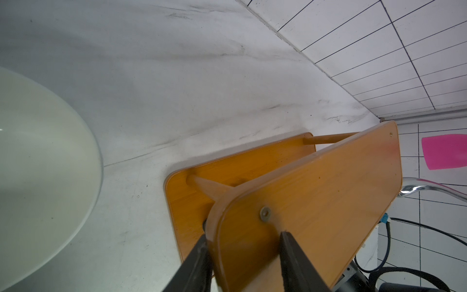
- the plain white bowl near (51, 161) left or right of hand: left
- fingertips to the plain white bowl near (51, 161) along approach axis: 0.054 m
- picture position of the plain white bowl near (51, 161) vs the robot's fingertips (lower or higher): higher
